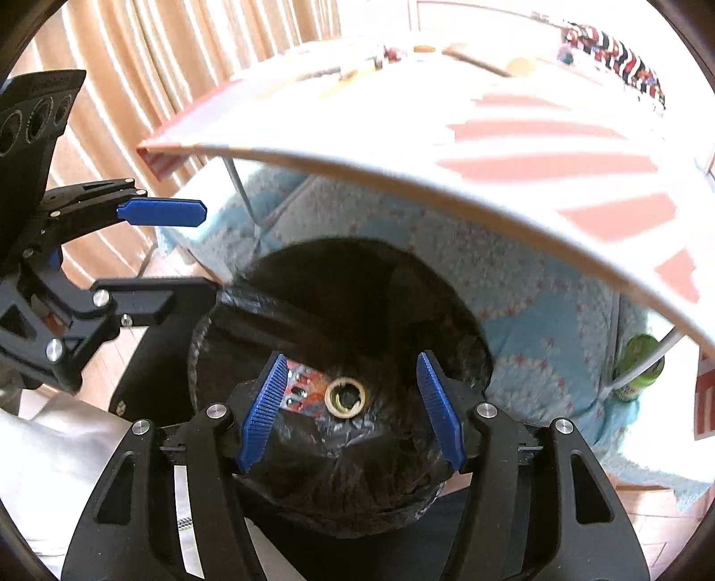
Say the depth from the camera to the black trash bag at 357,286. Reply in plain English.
The distance between the lens and the black trash bag at 357,286 is 0.250 meters.
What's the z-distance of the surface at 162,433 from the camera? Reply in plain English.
In this image, the depth of the surface at 162,433 is roughly 0.064 meters.
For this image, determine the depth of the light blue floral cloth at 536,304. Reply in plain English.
Looking through the camera, the light blue floral cloth at 536,304 is about 0.330 meters away.
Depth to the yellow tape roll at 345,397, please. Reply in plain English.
In camera coordinates, the yellow tape roll at 345,397 has a depth of 0.311 meters.
